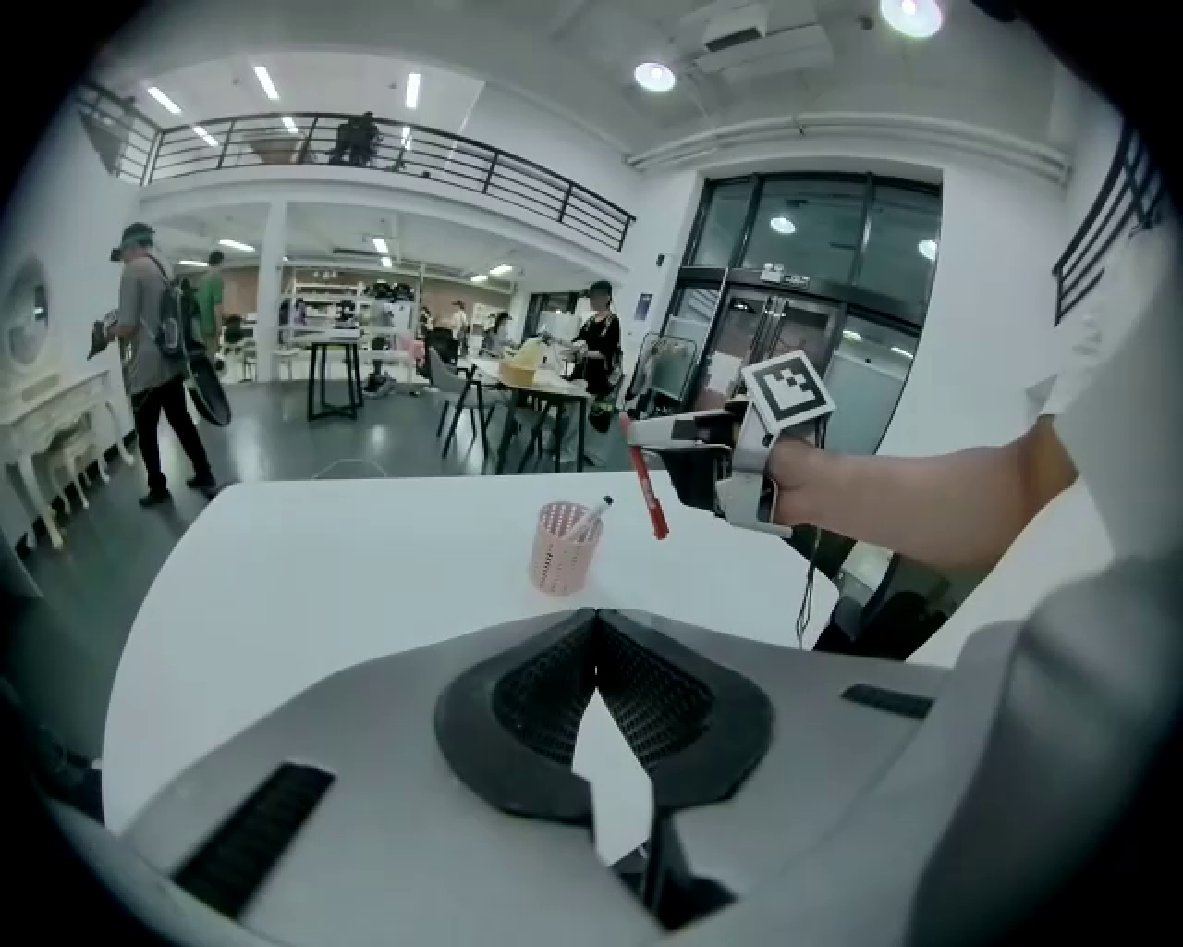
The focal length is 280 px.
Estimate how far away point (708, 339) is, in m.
3.748
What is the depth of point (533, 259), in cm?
431.7
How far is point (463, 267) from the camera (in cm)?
493.5
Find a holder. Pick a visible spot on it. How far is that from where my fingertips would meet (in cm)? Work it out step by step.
Where the fingertips would meet: at (613, 600), depth ≈ 11.0 cm
Holder: at (561, 546), depth ≈ 32.7 cm
Ahead = object depth − fingertip depth = 32.7 − 11.0 = 21.7 cm
Right of the fingertips ≈ -4.8 cm
Down from the fingertips ≈ 3.6 cm
Total distance = √(ahead² + right² + down²) = √(21.7² + (-4.8)² + 3.6²) = 22.5 cm
